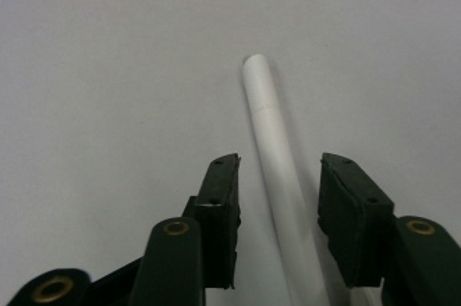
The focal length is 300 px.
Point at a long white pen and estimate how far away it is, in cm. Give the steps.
Position in the image: (309, 295)
Endpoints: (268, 195), (299, 188)
Size in pixels = sqrt((299 - 268)^2 + (195 - 188)^2) = 32 px
True size ≈ 1.2 cm
Depth = focal length * true size / size in pixels = 300 * 1.2 / 32 = 11.2 cm
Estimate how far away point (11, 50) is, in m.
0.16
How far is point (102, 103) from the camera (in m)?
0.14
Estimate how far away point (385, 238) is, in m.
0.07
